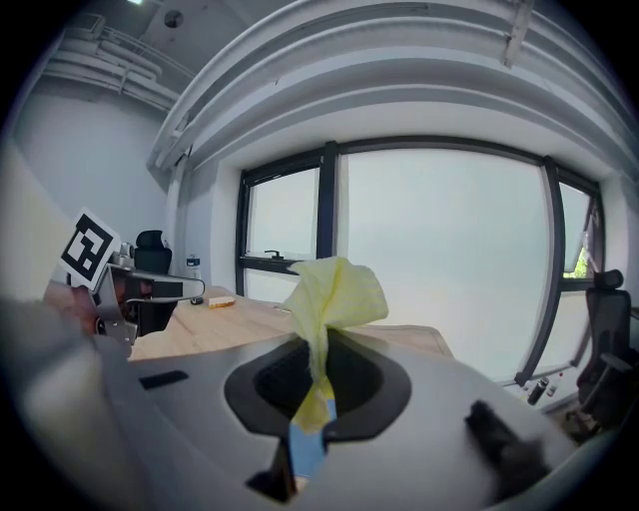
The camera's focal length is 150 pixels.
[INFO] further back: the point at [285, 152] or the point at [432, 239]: point at [285, 152]
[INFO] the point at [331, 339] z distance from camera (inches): 3.5
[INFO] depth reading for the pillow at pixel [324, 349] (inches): no pillow visible
